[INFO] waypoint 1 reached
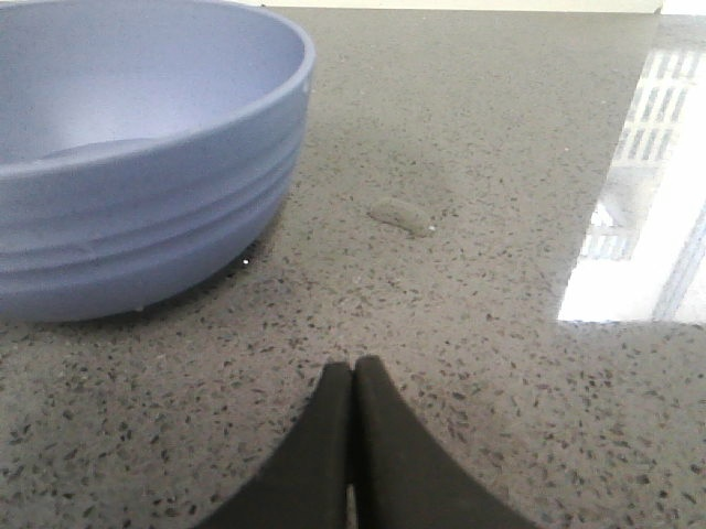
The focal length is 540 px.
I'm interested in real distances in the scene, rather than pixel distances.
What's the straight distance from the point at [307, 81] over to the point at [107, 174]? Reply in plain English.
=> It's about 0.066 m.
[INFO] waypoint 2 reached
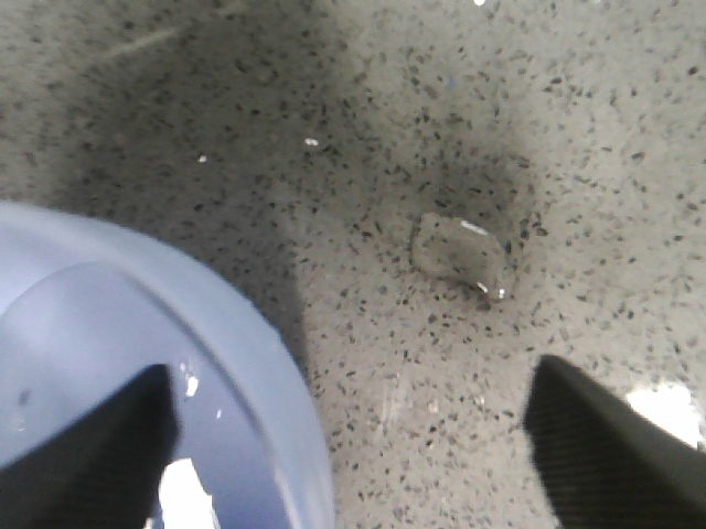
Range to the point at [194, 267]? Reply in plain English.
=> 0.139 m.
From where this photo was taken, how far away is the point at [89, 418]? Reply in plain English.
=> Depth: 0.090 m.
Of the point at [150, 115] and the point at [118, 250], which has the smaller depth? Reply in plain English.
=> It's the point at [118, 250].
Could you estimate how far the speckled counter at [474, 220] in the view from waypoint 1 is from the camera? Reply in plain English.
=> 0.227 m from the camera.
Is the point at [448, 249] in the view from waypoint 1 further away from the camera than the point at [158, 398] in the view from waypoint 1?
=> Yes
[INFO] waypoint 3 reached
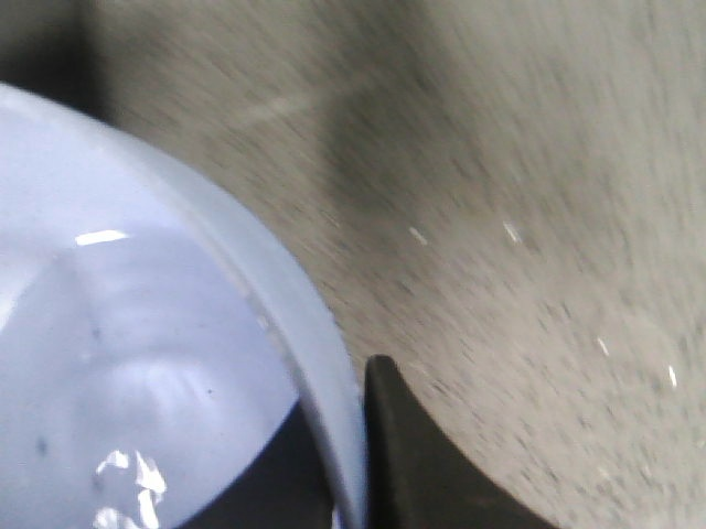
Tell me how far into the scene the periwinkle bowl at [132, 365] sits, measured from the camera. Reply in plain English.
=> Somewhere near 0.165 m.
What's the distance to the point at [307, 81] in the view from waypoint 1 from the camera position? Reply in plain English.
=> Roughly 0.156 m from the viewpoint.
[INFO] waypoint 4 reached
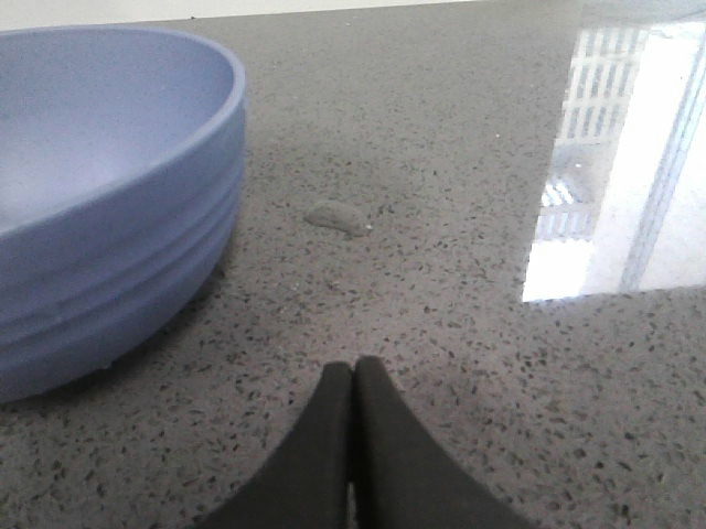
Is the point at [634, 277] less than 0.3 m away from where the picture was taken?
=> Yes
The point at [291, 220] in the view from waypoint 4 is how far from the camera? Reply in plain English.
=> Its depth is about 0.228 m.
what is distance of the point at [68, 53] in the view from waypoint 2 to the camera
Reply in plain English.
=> It's 0.175 m away.
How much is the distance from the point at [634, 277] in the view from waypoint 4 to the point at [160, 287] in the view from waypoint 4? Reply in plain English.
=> Just about 0.159 m.
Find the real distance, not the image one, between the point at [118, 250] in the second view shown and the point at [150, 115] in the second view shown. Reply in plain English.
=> ~0.075 m
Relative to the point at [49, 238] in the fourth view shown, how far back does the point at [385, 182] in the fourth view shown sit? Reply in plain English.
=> I'd say 0.149 m.
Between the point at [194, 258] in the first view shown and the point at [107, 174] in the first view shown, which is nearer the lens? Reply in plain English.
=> The point at [107, 174] in the first view shown is nearer.
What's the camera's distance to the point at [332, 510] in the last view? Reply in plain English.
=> Looks like 0.064 m.
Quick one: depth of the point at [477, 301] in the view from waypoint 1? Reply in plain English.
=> Somewhere near 0.187 m.
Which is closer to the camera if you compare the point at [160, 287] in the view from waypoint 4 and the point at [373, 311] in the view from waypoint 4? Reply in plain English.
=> The point at [160, 287] in the view from waypoint 4, it seems.
